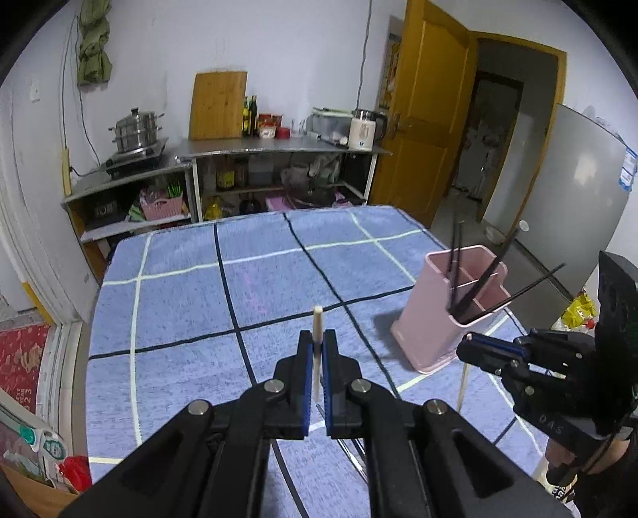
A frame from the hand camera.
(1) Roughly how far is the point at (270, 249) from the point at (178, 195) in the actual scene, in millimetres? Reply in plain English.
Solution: The point at (270, 249) and the point at (178, 195) are 860 millimetres apart.
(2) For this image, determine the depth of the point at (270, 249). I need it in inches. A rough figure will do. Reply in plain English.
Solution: The distance between the lens and the point at (270, 249) is 19 inches.
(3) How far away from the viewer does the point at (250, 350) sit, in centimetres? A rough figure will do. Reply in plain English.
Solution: The camera is separated from the point at (250, 350) by 31 centimetres.
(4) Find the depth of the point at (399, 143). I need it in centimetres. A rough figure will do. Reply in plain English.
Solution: Looking through the camera, the point at (399, 143) is about 139 centimetres away.
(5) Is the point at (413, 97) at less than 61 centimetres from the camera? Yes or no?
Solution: No.
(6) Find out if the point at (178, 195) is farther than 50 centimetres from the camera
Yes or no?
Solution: Yes.
